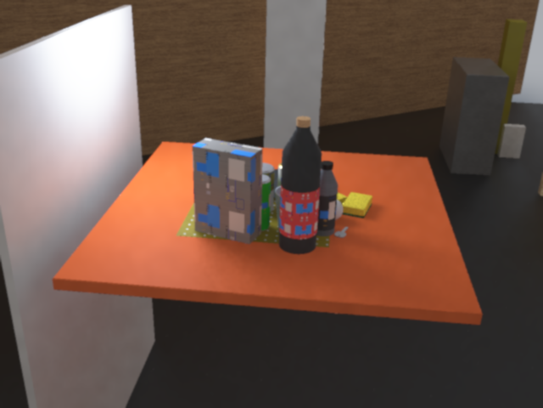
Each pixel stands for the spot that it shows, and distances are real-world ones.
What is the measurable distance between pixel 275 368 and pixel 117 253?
1.130m

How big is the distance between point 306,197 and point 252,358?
1209mm

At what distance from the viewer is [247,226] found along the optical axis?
1419 mm

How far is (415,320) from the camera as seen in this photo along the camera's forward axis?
103.09 inches

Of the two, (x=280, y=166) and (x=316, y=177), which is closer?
(x=316, y=177)

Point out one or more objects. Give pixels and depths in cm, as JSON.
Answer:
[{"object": "sponge", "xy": [357, 205], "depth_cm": 158.5}, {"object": "box", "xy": [227, 189], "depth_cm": 140.2}]

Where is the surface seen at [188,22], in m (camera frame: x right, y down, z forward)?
(-0.561, -1.229, 4.122)

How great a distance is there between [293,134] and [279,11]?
9.756 ft

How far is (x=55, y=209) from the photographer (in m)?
1.460

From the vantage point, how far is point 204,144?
140.9cm

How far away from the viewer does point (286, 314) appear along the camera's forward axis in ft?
8.642

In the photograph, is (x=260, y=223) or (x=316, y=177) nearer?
(x=316, y=177)

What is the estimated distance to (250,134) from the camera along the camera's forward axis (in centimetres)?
471.8

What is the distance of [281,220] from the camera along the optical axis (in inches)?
54.88

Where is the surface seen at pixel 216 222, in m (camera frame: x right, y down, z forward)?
(-0.131, 0.044, 1.452)

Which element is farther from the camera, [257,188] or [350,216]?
[350,216]

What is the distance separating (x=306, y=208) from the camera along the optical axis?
1353 millimetres

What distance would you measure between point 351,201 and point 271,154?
1.526ft
